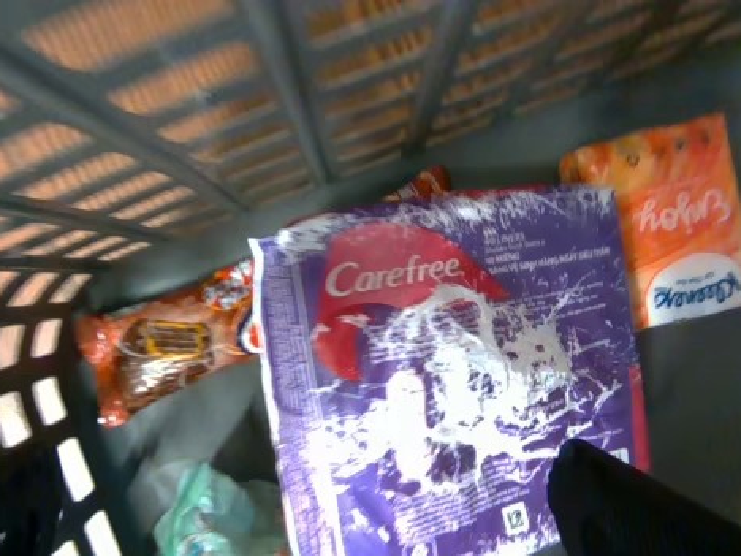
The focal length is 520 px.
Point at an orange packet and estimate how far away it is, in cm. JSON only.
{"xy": [667, 167], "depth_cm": 18.8}
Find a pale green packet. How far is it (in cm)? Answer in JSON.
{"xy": [220, 531], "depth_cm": 20.7}
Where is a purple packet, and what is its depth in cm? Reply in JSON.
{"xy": [448, 358], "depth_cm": 14.3}
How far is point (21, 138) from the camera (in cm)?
9.2
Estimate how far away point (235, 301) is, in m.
0.222
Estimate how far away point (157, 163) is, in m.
0.128
